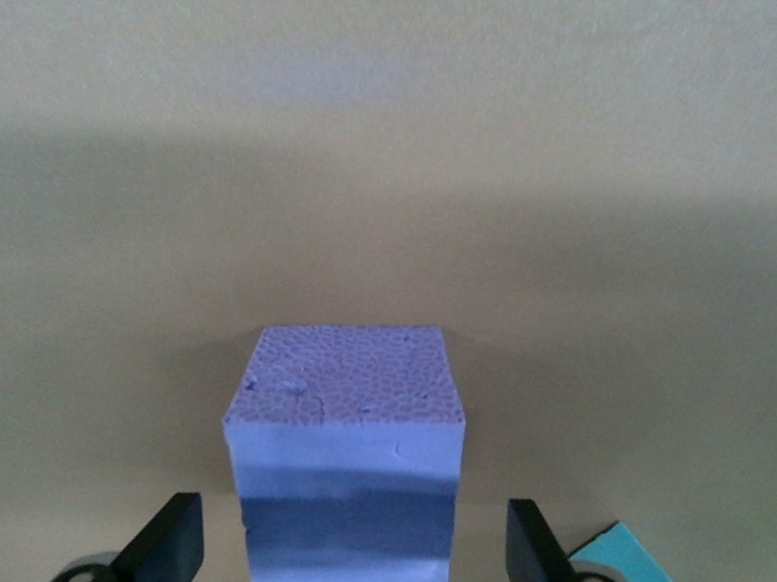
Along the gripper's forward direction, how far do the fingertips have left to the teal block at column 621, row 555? 55 millimeters
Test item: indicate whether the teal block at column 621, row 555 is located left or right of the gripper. right
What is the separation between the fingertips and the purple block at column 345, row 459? 44 millimeters
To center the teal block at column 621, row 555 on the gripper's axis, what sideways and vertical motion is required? 111 millimeters to the right and 42 millimeters down
